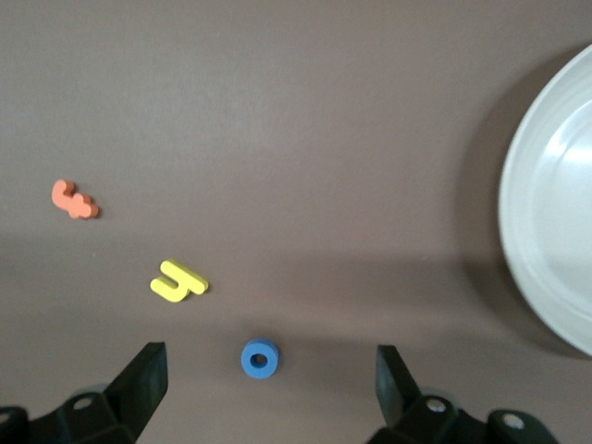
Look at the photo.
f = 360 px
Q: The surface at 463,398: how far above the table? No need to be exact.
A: 0 inches
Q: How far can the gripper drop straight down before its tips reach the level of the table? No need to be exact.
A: 3 inches
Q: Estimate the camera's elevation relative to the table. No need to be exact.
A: 9 inches
